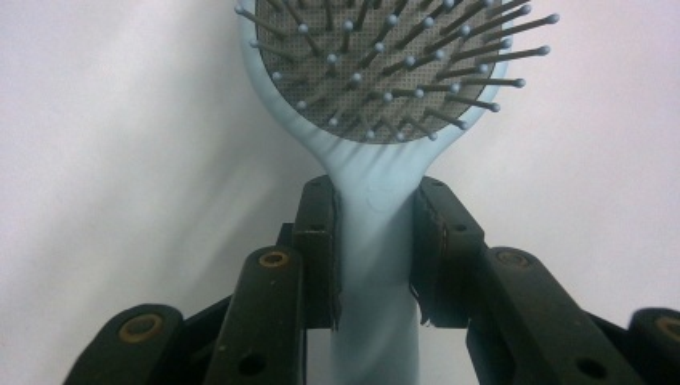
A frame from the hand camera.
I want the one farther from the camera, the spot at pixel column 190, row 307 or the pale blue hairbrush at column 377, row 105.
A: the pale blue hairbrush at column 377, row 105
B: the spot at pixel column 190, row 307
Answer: B
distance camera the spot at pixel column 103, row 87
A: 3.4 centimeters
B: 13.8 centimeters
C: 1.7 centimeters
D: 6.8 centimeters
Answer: B
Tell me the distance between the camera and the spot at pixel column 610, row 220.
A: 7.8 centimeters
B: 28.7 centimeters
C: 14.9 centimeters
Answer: C
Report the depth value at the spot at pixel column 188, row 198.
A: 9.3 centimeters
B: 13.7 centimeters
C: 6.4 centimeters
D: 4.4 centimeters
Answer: B
